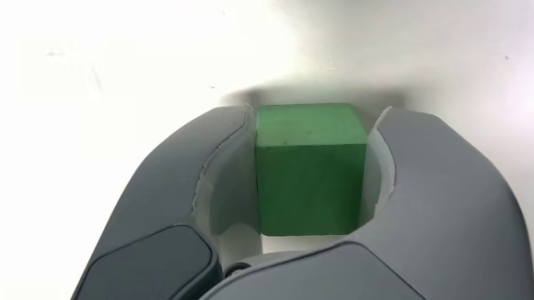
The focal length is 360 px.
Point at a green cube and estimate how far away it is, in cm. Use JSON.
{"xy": [311, 146], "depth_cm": 11.8}
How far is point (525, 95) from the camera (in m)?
0.15
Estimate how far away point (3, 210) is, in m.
0.20
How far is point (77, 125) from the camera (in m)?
0.17
